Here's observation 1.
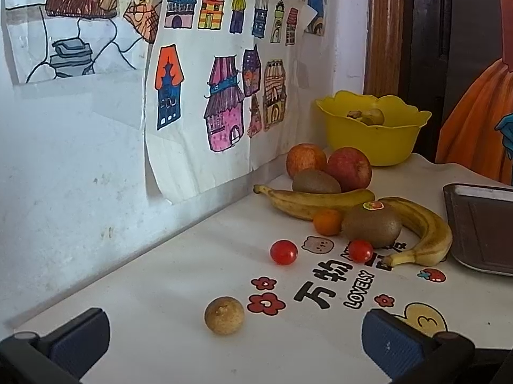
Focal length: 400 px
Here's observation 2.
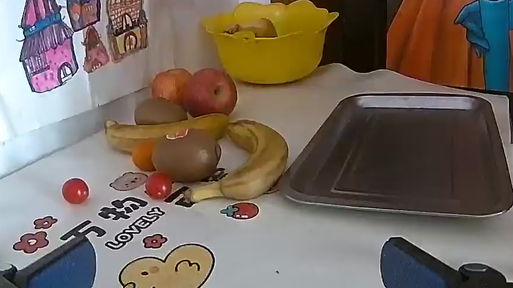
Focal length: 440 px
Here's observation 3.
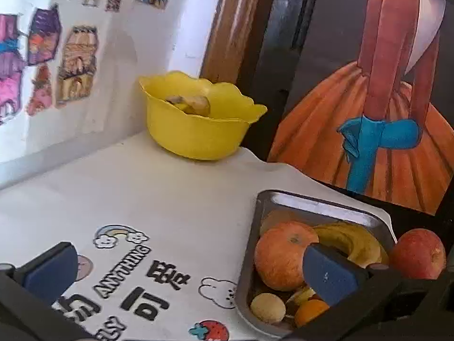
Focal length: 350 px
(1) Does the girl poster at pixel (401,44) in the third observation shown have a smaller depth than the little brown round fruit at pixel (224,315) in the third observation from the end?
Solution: nope
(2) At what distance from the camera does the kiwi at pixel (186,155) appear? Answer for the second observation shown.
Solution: about 16.1 inches
